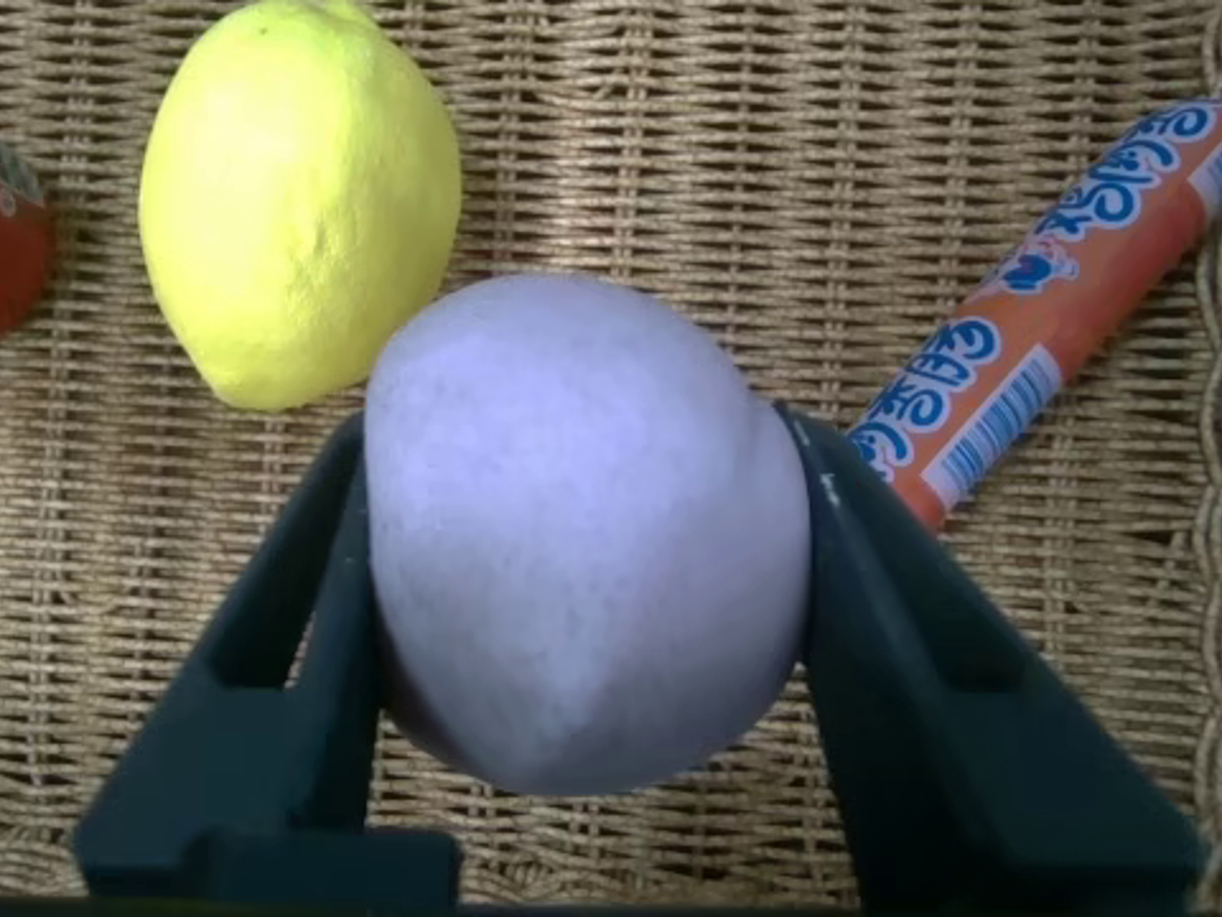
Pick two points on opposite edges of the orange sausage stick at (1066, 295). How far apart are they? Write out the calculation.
Actual size ≈ 2.8 cm
Opposite edges: (1017, 250), (1109, 334)
Apparent size = sqrt((1109 - 1017)^2 + (334 - 250)^2) = 125 px
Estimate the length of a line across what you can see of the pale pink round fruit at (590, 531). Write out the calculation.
Actual size ≈ 5.6 cm
Opposite edges: (369, 544), (809, 520)
Apparent size = sqrt((809 - 369)^2 + (544 - 520)^2) = 441 px
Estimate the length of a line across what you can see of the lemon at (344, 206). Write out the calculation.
Actual size ≈ 6.5 cm
Opposite edges: (138, 206), (459, 206)
Apparent size = 459 - 138 = 321 px
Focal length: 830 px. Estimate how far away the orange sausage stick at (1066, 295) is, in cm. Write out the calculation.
Distance from the camera = focal length * actual size / apparent size = 830 * 2.8 / 125 = 18.6 cm
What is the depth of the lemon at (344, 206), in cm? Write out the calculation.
Distance from the camera = focal length * actual size / apparent size = 830 * 6.5 / 321 = 16.8 cm
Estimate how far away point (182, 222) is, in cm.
15.9
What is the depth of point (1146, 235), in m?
0.184
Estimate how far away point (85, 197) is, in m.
0.217
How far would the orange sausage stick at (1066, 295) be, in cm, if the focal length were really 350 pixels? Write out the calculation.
Distance from the camera = focal length * actual size / apparent size = 350 * 2.8 / 125 = 7.8 cm
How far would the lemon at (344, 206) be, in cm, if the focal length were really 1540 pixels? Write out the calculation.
Distance from the camera = focal length * actual size / apparent size = 1540 * 6.5 / 321 = 31.2 cm
